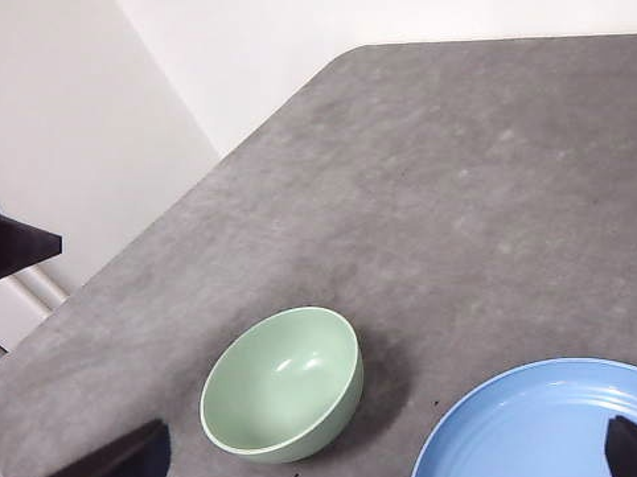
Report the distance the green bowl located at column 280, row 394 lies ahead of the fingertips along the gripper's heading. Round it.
Roughly 35 cm
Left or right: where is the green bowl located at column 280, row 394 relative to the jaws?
Left
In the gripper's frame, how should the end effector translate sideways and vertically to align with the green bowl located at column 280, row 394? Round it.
Left: 9 cm, down: 20 cm
